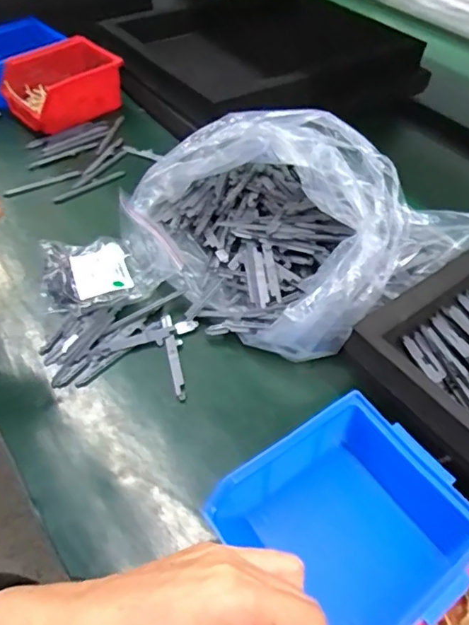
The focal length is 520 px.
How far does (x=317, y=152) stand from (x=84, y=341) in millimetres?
269

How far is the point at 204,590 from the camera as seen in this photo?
22.4cm

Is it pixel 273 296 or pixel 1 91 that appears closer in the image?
pixel 273 296

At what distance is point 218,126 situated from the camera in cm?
50.3

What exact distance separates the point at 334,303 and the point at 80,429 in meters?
0.230

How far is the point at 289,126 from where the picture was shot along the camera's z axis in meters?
0.445

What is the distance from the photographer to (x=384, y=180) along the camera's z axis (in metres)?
0.432

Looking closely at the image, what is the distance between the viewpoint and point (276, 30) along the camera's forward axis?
34.43 inches

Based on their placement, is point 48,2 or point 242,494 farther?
point 48,2

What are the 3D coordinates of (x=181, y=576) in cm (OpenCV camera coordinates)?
(-2.3, 11.2, 23.1)

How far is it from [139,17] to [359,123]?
1.220ft

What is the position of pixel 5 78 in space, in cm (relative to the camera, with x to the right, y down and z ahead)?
(-30.8, -31.3, 66.8)

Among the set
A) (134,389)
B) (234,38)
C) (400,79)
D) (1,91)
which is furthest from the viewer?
(234,38)

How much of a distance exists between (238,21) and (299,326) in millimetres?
646

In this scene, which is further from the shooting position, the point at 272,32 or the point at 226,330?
the point at 272,32

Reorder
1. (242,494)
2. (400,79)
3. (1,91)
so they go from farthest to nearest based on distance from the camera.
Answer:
(400,79) > (1,91) > (242,494)

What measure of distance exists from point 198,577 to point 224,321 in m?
0.271

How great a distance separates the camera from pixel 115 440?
415 millimetres

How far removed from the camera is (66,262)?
501 mm

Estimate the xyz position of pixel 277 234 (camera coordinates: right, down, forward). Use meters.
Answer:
(0.041, -0.075, 0.489)

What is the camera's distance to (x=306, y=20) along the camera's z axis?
875 mm

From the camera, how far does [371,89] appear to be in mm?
751

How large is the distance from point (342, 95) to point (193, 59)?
0.287 m
